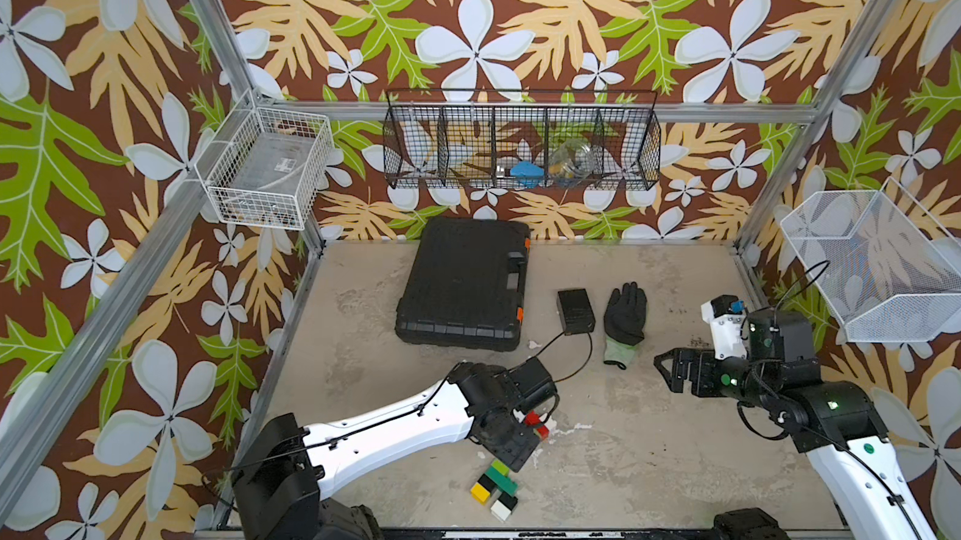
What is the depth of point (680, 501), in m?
0.822
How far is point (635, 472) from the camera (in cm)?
85.2
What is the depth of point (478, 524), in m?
0.795
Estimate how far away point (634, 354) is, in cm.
100.5
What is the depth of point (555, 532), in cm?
78.7
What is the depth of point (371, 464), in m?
0.470
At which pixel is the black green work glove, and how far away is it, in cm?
(625, 317), 105.9 cm
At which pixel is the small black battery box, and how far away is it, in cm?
(577, 318), 101.3 cm
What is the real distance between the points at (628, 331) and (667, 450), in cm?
26.6
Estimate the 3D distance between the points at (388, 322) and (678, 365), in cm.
67.9
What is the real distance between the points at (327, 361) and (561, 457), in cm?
55.1
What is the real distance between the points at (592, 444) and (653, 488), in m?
0.133
